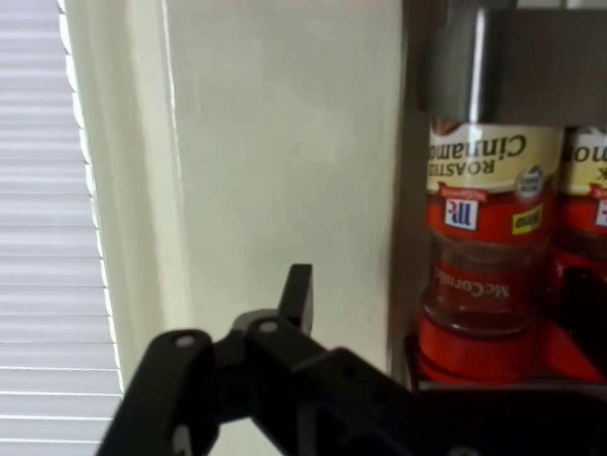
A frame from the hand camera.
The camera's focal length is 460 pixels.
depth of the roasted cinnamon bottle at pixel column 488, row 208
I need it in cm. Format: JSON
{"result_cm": 14.3}
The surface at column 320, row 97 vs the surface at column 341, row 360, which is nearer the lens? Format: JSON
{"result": "surface at column 341, row 360"}
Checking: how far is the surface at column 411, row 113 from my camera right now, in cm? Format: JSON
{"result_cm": 17.2}
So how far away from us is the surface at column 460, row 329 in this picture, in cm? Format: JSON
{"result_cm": 16.3}
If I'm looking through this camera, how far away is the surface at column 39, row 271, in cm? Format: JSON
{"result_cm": 33.0}
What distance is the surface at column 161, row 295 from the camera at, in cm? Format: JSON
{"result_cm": 35.7}
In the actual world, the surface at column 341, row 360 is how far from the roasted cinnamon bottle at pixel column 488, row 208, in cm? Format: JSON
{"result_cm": 7.8}
